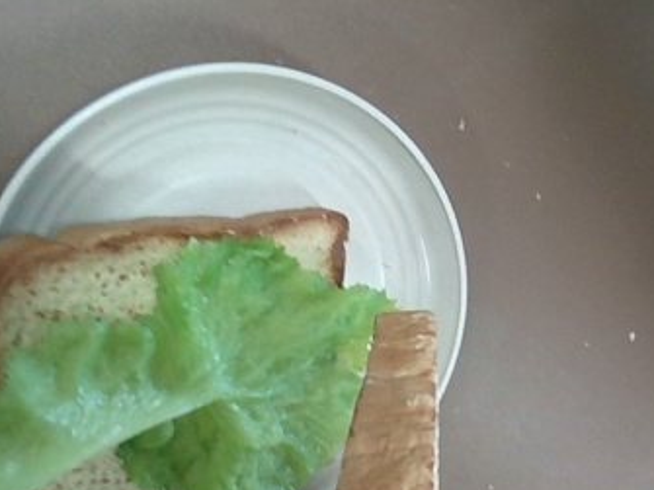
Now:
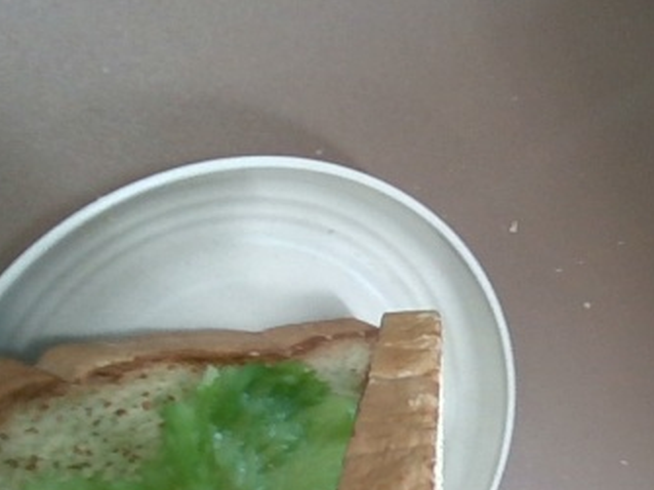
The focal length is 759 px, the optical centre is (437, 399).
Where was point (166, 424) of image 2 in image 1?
[160, 288]
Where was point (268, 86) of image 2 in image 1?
[231, 5]
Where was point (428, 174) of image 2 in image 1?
[379, 78]
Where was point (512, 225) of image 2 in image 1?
[460, 123]
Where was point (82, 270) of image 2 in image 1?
[86, 164]
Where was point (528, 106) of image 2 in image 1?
[466, 13]
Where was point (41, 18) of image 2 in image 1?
out of view
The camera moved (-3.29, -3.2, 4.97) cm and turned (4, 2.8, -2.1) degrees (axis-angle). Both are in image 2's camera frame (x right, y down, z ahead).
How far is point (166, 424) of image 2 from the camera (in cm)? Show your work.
In image 1: (160, 288)
Lens distortion: small
Corrected for the turn = (160, 288) rotated by (-4, -2.8, 2.1) degrees = (123, 329)
Shift in y = 329 - 424 = -95 px
Pixels from centre = 329 - 399 = -70 px
Depth = (focal length * move down - pixels from centre * move ahead) / shift = (759 * (-3.2) - (-70) * 4.97) / (-95) = (-2428.8 - (-347.9)) / (-95) = -2080.9 / (-95) = 21.9 cm
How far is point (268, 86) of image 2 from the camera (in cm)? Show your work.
In image 1: (231, 5)
Lens distortion: small
Corrected for the turn = (231, 5) rotated by (-4, -2.8, 2.1) degrees = (212, 57)
Shift in x = 212 - 268 = -56 px
Pixels from centre = 212 - 437 = -225 px
Depth = (focal length * move right - pixels from centre * move ahead) / shift = (759 * (-3.29) - (-225) * 4.97) / (-56) = (-2497.11 - (-1118.25)) / (-56) = -1378.86 / (-56) = 24.6 cm
